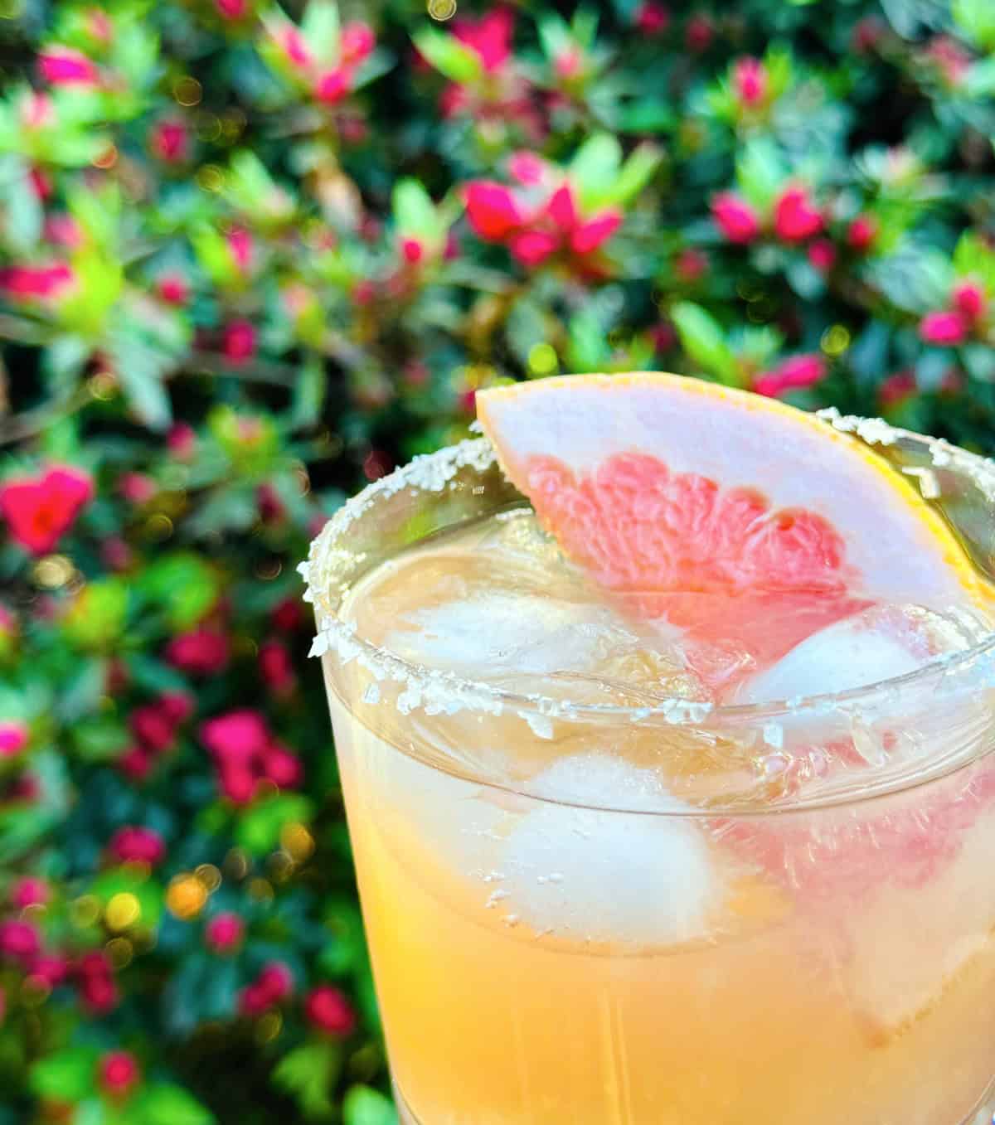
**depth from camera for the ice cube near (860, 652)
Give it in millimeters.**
226 millimeters

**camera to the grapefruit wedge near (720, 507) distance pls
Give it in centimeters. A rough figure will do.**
24 centimeters

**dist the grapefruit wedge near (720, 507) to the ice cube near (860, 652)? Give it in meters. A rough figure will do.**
0.03 meters

